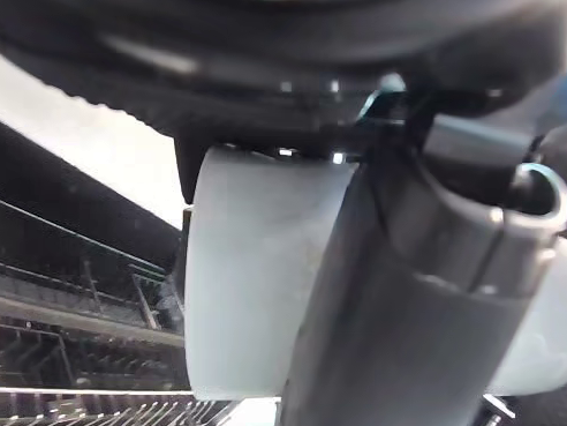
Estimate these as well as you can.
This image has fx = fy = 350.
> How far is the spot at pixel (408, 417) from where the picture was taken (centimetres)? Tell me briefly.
6.0 cm from the camera.
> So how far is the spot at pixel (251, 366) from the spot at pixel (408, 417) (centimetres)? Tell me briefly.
It's about 3.9 cm.
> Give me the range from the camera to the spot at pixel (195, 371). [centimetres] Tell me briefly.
It's roughly 8.5 cm from the lens.
